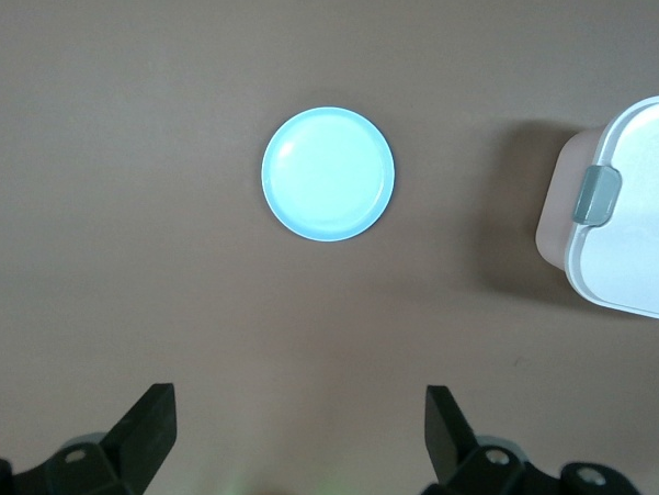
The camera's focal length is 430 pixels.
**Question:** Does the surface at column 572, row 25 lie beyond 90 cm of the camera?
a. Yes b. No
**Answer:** b.

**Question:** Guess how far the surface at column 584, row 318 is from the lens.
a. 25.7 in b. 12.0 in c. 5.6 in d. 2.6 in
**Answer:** a.

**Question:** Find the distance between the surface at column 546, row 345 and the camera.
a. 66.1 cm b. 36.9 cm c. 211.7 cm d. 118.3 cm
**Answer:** a.

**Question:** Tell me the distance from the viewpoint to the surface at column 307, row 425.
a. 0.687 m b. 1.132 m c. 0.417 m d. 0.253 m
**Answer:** a.

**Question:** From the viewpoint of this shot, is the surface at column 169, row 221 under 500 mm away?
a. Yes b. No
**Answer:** b.

